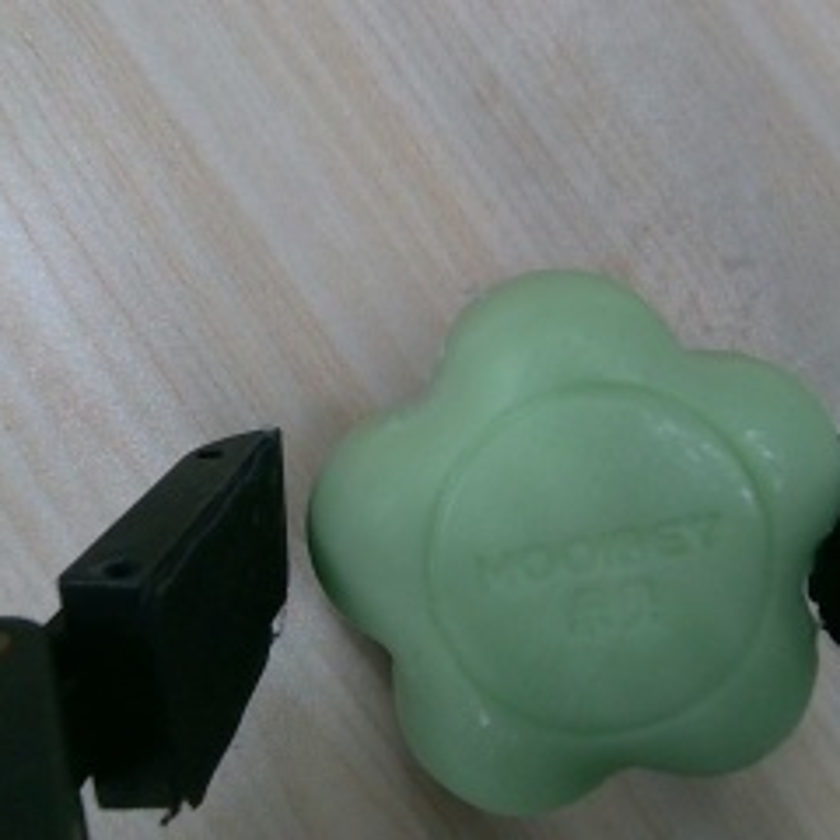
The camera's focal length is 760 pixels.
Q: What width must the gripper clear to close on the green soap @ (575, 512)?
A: Looks like 5.8 centimeters.
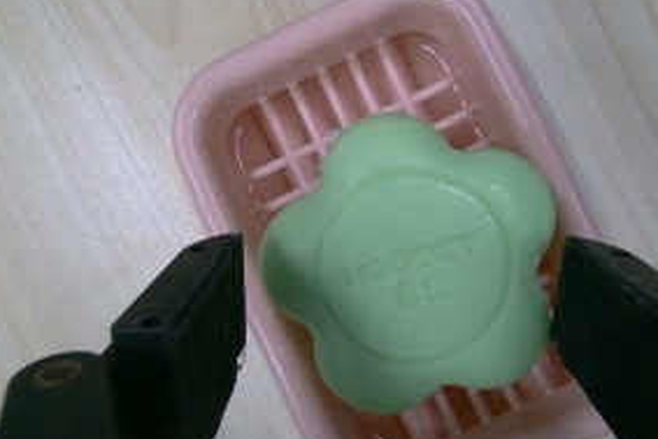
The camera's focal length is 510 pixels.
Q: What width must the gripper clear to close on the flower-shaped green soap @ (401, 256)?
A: Looks like 5.6 centimeters.
